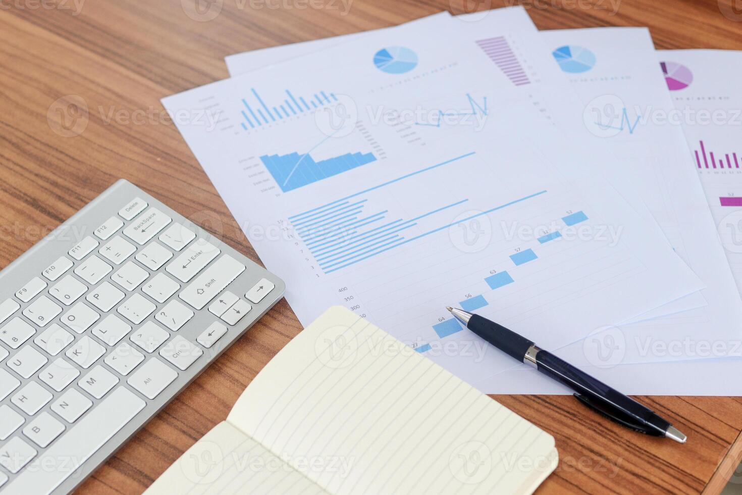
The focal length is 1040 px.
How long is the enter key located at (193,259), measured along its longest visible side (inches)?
1.1 in

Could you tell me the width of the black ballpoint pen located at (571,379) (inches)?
0.3 in

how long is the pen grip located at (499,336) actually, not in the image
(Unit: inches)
1.3 in

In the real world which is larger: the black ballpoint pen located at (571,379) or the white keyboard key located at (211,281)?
The black ballpoint pen

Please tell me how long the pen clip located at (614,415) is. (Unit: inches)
1.7 in

